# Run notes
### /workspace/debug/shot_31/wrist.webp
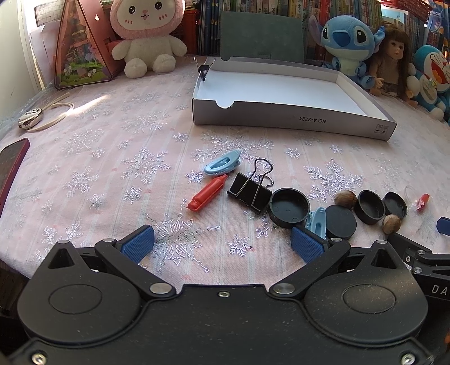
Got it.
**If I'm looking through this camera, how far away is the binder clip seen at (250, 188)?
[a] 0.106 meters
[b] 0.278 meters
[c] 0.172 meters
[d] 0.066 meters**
c

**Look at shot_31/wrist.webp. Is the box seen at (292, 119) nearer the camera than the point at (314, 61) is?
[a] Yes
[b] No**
a

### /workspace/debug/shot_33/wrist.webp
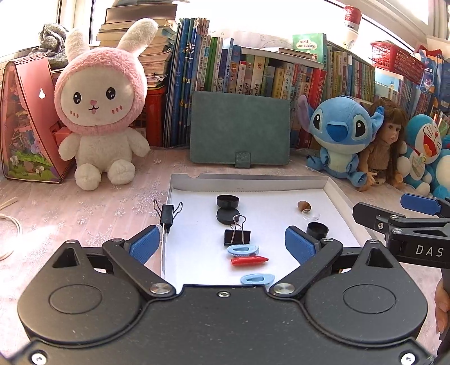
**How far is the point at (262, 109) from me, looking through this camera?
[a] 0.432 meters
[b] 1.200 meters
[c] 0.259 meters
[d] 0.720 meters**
a

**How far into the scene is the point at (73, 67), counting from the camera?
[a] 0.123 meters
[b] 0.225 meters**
b

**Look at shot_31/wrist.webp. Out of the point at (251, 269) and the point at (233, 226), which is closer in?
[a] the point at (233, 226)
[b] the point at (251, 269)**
b

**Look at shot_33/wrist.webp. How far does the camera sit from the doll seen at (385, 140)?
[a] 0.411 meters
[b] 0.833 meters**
a

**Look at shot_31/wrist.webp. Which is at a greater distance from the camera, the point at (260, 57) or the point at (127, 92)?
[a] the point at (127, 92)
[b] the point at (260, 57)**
b

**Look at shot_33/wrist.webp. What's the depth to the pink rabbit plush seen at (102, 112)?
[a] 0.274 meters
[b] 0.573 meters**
a

